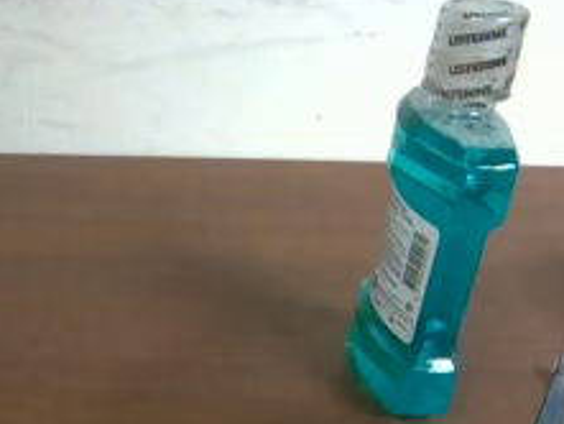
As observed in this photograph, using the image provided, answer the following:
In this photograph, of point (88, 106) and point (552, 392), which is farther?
point (88, 106)

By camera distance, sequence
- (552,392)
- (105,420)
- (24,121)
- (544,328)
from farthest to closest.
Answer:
1. (24,121)
2. (544,328)
3. (105,420)
4. (552,392)

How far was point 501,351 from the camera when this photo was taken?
45.7 cm

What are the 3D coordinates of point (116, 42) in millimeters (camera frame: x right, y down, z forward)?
(-118, -120, 592)

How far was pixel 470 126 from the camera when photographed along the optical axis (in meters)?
0.349

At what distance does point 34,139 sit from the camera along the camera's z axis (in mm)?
613

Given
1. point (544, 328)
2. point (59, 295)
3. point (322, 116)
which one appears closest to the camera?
point (59, 295)

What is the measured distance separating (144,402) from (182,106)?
0.295 meters

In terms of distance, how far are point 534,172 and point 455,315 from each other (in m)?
0.328

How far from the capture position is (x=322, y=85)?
0.634 m

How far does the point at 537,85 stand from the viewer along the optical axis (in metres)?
0.661

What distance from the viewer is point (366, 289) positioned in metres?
0.403

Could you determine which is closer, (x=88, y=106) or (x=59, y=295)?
(x=59, y=295)

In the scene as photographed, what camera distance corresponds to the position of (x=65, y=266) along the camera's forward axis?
0.479 meters

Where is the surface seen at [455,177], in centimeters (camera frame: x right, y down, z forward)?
(6.3, -1.2, 34.3)

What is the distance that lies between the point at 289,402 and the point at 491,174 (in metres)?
0.136

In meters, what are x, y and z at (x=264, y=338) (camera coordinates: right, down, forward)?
(-0.010, 0.066, 0.440)

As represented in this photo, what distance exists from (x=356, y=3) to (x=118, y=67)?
16.8 cm

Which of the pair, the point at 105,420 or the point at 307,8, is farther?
the point at 307,8

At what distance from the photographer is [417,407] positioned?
391 mm

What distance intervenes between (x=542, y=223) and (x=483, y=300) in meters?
0.120

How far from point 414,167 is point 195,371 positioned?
0.465 feet

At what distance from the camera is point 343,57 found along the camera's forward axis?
627mm
